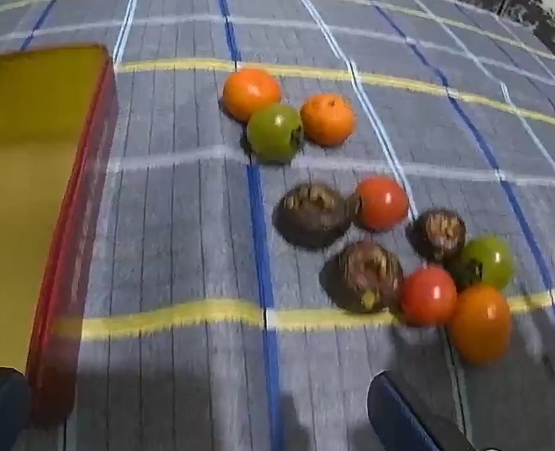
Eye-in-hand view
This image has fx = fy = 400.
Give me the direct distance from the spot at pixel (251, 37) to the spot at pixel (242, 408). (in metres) 0.330 m
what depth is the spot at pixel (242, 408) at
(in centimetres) 15.3 cm
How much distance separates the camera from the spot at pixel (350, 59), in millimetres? 362 mm
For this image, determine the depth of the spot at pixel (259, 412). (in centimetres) 15.7 cm
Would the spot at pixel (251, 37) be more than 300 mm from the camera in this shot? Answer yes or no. yes
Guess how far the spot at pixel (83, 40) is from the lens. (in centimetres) 32.7 cm
